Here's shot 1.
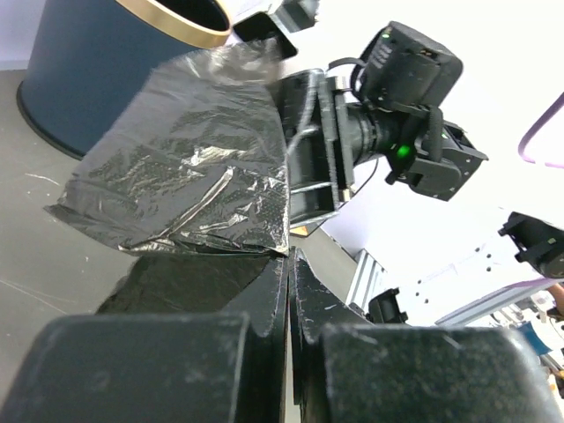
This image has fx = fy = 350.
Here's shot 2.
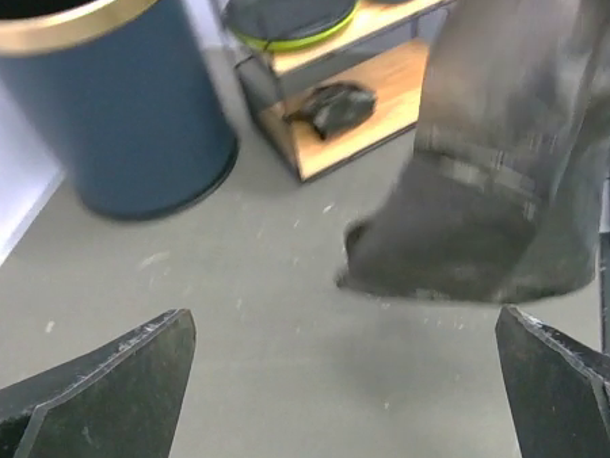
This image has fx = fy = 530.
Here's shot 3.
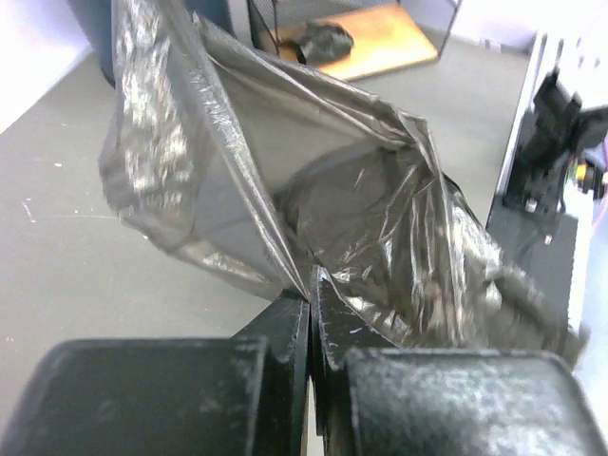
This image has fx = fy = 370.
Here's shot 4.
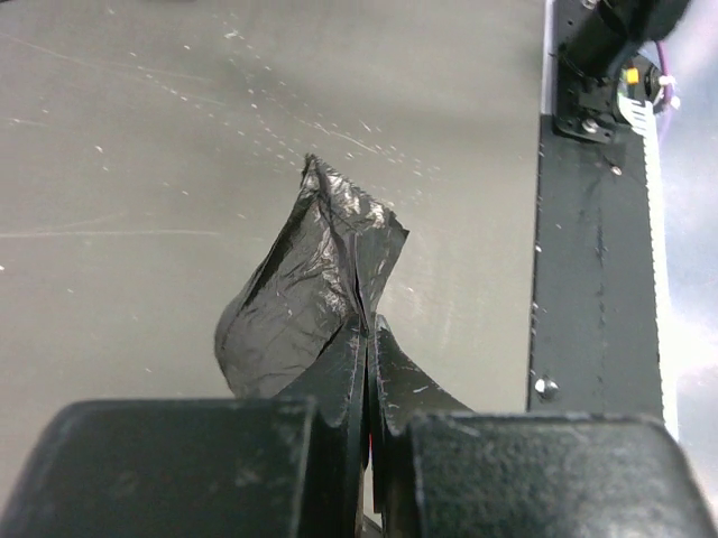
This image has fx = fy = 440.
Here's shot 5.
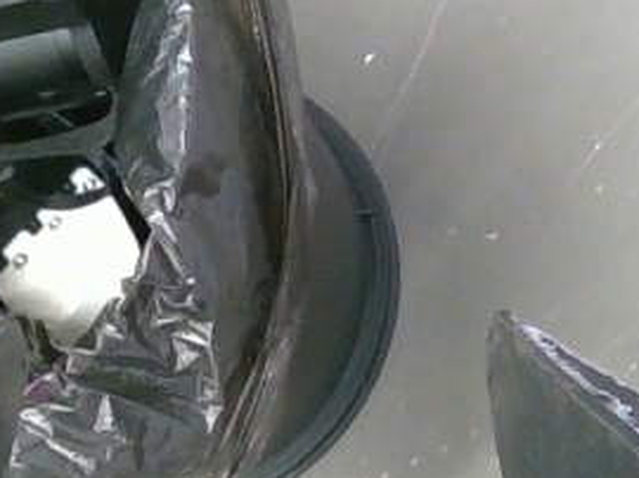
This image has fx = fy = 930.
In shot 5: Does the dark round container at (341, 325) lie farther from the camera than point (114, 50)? Yes.
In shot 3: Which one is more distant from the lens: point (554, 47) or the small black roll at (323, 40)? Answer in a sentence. Point (554, 47) sits farther back.
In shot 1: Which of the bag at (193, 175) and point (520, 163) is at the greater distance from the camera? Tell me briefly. Point (520, 163).
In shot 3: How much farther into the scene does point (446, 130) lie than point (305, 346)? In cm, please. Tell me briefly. 49.8 cm farther.
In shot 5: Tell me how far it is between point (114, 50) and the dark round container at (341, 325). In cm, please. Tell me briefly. Close to 20.5 cm.
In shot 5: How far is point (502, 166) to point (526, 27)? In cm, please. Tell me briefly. Roughly 7.4 cm in a straight line.
